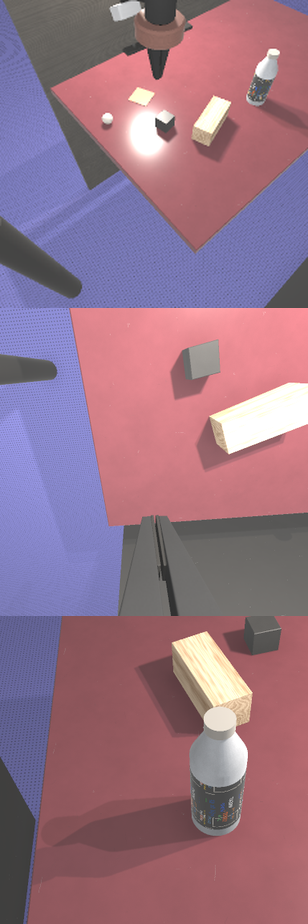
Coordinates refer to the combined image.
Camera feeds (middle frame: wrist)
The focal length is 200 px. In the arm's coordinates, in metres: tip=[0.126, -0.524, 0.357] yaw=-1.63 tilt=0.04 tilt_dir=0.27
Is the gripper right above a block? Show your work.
Block: at (202, 359)
Going straight down, the gripper lands at: (140, 417)
Gap right in the picture ≈ 0.086 m
Gap up in the picture ≈ 0.085 m
Picture right, in the arm's axes = (cos(yaw), sin(yaw)) = (cos(-1.63), sin(-1.63)) = (-0.059, -0.998)
Picture up, in the arm's axes = (-sin(yaw), cos(yaw)) = (0.998, -0.059)
Move = gap right × picture right + gap up × picture up = 0.086 × (-0.059, -0.998) + 0.085 × (0.998, -0.059) = (0.080, -0.091) m
New position = tip + move = (0.126, -0.524) + (0.080, -0.091) = (0.206, -0.615) m
Length of the move = √(0.080² + (-0.091)²) = 0.121 m
Lined up (within 0.02 m)? 0.121 ≥ 0.02, so no
